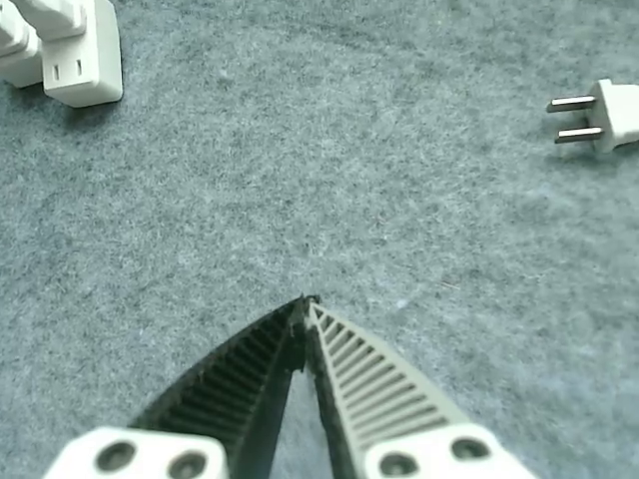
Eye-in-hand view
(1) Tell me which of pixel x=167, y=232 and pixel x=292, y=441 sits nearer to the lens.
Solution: pixel x=292, y=441
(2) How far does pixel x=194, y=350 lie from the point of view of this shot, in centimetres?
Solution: 18.0
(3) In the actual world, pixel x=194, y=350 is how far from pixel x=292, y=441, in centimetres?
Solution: 5.2
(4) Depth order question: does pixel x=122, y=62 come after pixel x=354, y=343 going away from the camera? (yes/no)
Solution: yes
